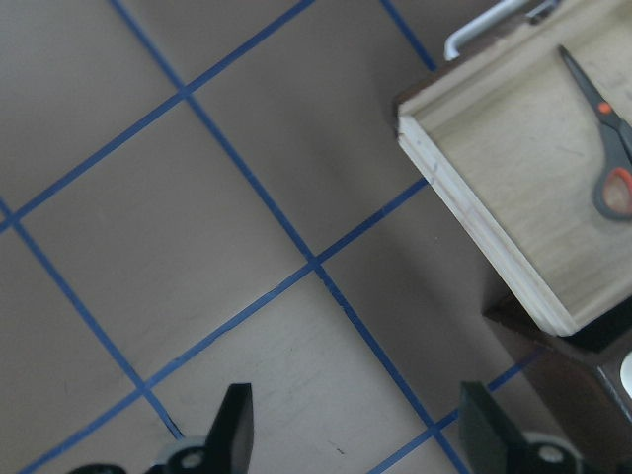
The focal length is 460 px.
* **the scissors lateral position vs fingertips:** right by 0.266 meters
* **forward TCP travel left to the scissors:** 0.278 meters
